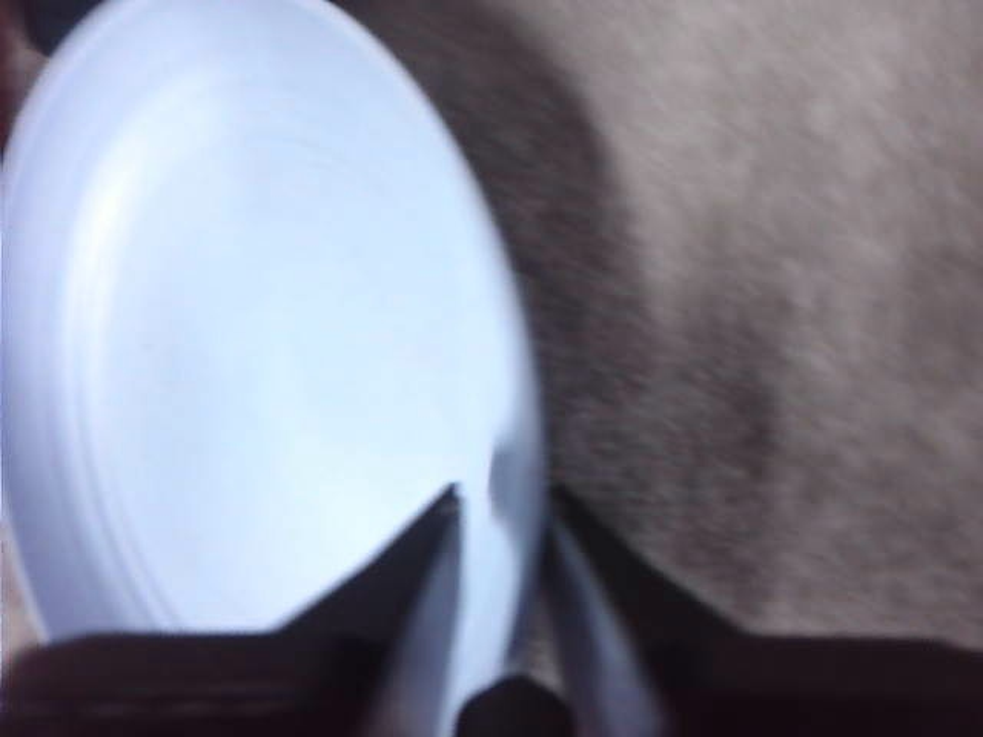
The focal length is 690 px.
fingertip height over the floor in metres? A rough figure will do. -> 0.02
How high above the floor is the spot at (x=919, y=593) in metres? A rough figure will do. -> 0.00
